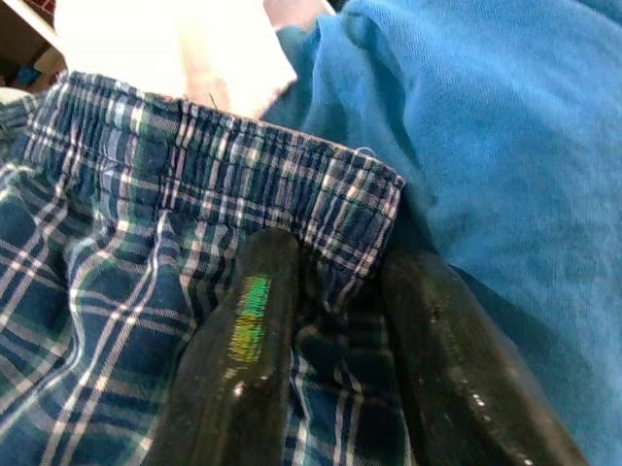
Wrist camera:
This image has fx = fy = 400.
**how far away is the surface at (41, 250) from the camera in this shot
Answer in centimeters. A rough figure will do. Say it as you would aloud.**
Eleven centimetres.

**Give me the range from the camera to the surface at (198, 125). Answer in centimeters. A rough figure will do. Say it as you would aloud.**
Ten centimetres.

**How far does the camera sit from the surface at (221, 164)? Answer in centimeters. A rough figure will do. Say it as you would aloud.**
Ten centimetres.

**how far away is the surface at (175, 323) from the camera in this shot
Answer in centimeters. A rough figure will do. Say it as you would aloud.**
Nine centimetres.

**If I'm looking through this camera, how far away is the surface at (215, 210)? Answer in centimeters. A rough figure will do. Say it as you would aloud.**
Ten centimetres.

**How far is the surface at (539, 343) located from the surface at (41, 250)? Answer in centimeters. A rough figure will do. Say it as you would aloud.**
Thirteen centimetres.

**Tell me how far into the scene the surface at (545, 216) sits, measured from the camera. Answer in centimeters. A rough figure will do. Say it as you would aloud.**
Nine centimetres.

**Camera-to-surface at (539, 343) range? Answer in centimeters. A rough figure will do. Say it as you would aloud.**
Eight centimetres.

